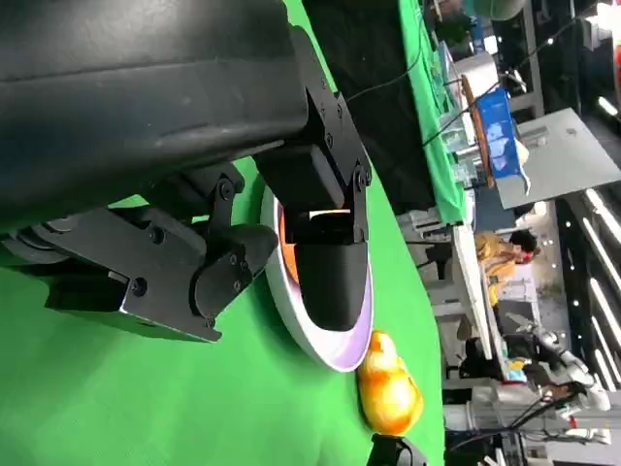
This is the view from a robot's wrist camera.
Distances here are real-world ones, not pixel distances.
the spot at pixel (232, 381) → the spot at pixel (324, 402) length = 12.2 centimetres
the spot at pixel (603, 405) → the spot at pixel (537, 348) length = 41.7 centimetres
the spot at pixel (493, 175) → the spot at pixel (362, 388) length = 88.3 centimetres
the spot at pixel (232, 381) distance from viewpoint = 22.2 centimetres
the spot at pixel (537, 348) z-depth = 234.9 centimetres
